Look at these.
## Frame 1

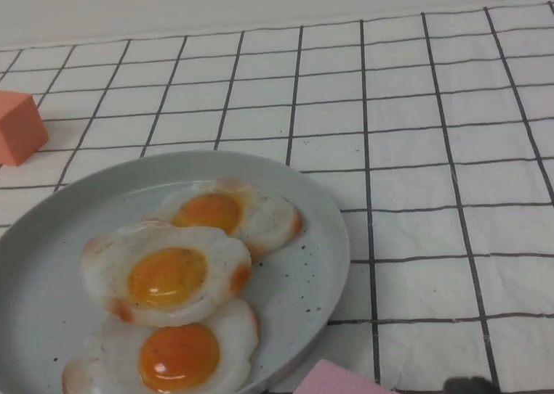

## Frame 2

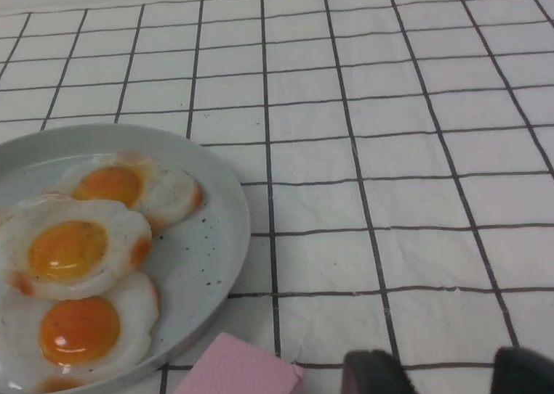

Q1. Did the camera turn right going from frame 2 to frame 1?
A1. no

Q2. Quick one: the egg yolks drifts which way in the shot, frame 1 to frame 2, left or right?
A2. left

